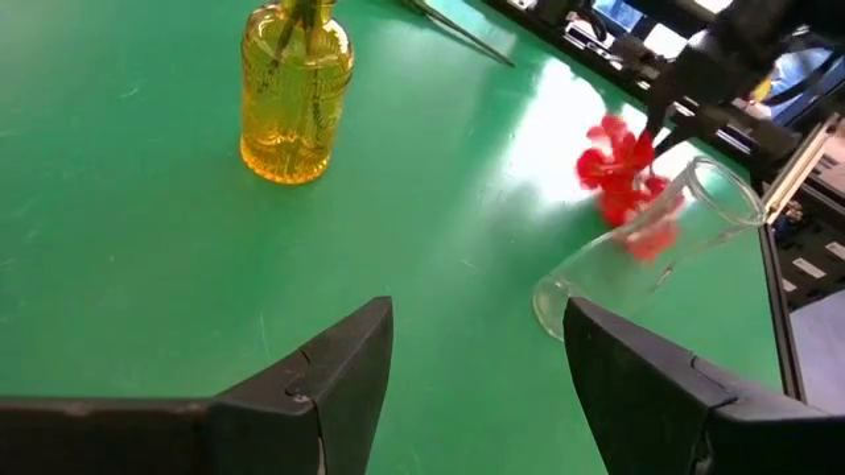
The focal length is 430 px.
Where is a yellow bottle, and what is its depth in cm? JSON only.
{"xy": [295, 45], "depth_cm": 24.4}
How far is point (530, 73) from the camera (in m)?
0.570
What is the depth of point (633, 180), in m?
0.421
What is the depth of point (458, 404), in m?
0.274
